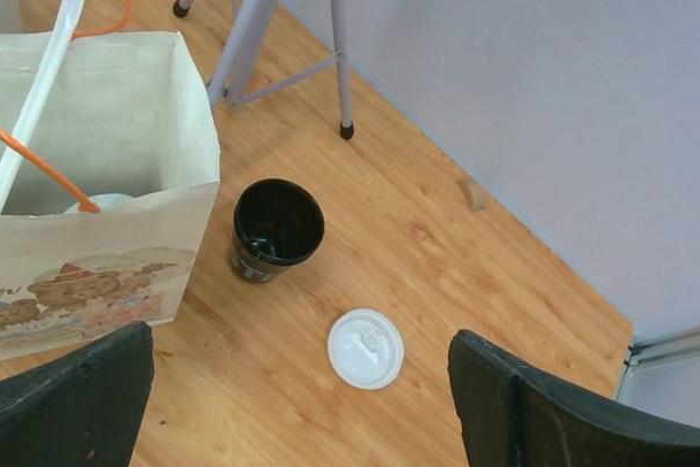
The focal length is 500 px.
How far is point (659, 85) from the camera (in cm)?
54.2
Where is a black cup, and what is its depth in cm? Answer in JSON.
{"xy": [278, 217], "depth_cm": 53.0}
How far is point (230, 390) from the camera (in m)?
0.50
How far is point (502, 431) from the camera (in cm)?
10.1
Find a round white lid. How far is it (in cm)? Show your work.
Location: (366, 347)
Opposite edges: (366, 308), (366, 389)
Span in pixels = 389 - 308 = 81 px
Actual span ≈ 9.3 cm
Depth = focal length × actual span / span in pixels = 500 × 9.3 / 81 = 57.4 cm
